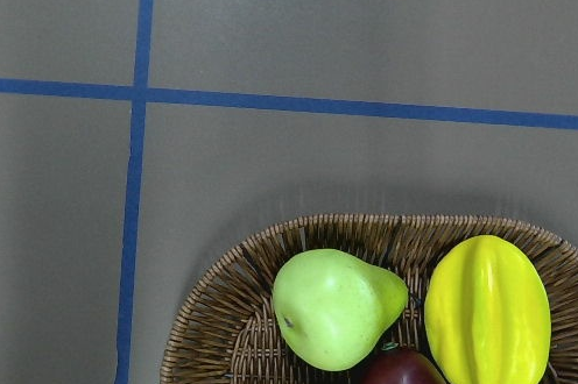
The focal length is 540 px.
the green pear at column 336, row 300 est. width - 7.4 centimeters
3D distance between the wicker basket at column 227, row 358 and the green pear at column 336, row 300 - 10.2 centimeters
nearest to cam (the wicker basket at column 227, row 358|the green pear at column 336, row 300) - the green pear
